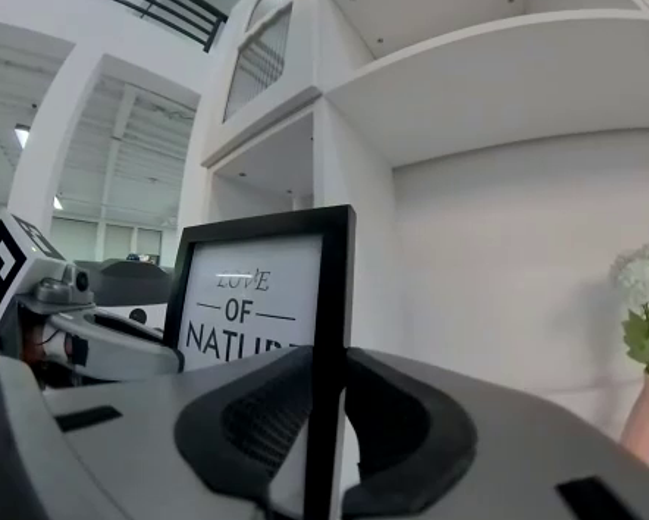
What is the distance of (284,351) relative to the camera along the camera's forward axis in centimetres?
10.4

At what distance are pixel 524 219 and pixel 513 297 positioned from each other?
0.131m

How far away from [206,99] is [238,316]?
5.844 feet

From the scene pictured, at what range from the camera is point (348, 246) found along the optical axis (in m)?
0.118

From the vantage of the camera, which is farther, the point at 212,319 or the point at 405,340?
the point at 405,340

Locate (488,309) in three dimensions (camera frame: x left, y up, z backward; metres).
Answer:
(-0.274, -0.087, -0.320)

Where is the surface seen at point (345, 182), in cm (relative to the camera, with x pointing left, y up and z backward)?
(-2.5, 9.3, -25.6)

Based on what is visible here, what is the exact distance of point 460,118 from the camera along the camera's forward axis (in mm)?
249

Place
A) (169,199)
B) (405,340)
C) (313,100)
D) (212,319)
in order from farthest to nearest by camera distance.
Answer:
(169,199) → (405,340) → (313,100) → (212,319)

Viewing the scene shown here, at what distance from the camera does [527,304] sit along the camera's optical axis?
281 mm

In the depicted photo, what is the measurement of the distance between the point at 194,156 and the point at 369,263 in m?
1.394

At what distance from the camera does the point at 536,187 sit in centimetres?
27.0

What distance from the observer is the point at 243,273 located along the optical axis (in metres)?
0.139

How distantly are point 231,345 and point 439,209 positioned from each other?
39.3cm

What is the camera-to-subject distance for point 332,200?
0.759 ft

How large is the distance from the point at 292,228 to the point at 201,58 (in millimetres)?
2382

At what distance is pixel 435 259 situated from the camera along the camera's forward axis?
14.90 inches

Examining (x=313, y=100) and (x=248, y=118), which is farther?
(x=248, y=118)

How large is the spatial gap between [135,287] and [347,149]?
0.683m

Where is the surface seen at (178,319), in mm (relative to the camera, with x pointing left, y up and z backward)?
(113, -47, -154)

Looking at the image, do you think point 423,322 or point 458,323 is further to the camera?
point 423,322

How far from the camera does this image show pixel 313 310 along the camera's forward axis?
12.0cm

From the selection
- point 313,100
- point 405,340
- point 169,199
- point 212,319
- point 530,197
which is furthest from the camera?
point 169,199
